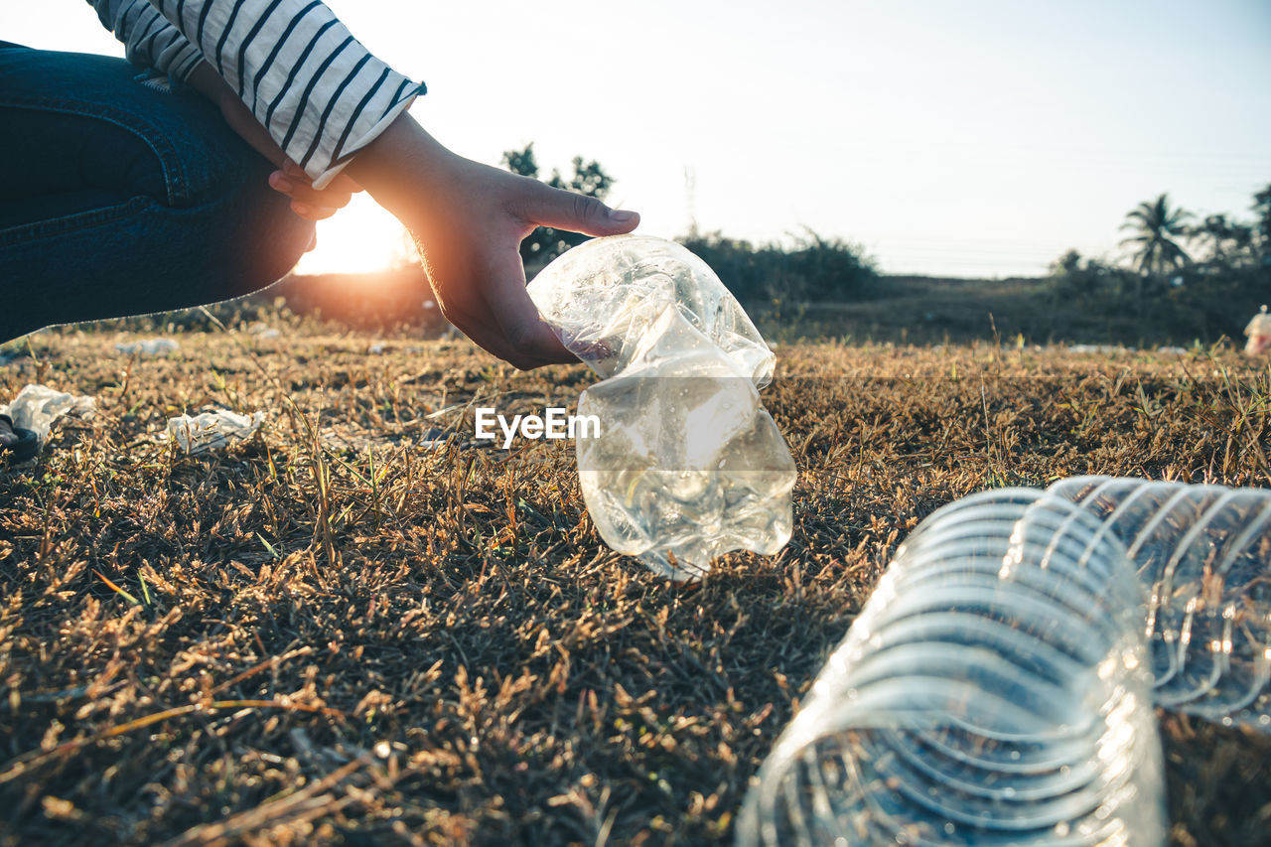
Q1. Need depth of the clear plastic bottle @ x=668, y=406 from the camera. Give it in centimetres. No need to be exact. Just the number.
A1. 49

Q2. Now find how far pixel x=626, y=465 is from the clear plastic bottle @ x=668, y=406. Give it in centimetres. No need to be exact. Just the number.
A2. 4

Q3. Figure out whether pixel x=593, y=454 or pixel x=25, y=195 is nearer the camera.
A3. pixel x=593, y=454

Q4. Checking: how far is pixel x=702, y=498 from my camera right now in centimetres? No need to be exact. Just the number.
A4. 49

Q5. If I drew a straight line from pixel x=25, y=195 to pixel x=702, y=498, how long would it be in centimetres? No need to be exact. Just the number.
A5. 47

